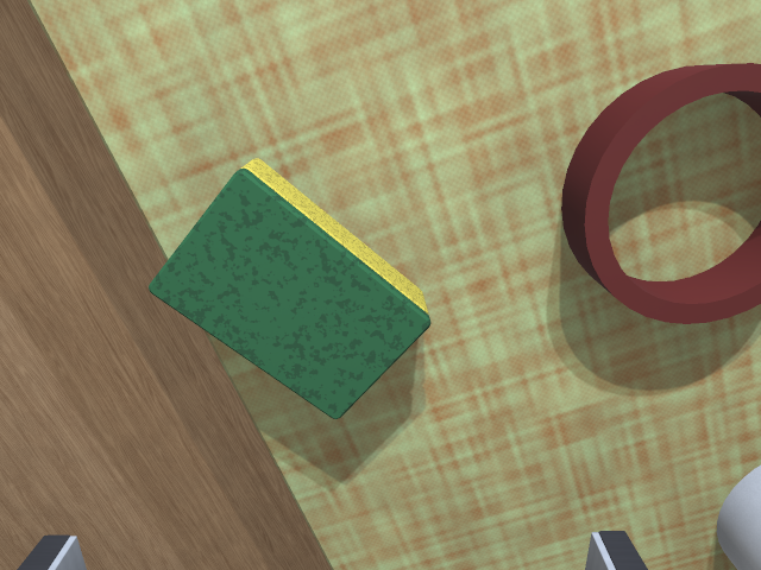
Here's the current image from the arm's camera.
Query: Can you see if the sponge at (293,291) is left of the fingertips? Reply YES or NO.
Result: YES
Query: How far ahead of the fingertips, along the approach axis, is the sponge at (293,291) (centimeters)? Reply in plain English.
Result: Along where the gripper points, the separation between its tips and the sponge at (293,291) is 9.9 cm.
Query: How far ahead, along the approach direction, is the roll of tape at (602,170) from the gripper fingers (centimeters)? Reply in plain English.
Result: The gripper's remaining advance to be level with the roll of tape at (602,170) is 11.0 cm.
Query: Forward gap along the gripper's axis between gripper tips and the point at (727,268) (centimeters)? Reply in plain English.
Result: Looking down the gripper's axis, the fingertips are behind the point at (727,268) by 12.9 cm.
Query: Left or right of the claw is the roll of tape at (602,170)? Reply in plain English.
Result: To grasp the roll of tape at (602,170), the jaws have to slide right.
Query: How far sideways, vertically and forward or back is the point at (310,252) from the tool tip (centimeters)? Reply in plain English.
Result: The three-part move needed to put the fingertips on the point at (310,252) is 1.5 cm left, 2.8 cm up and 10.0 cm forward.
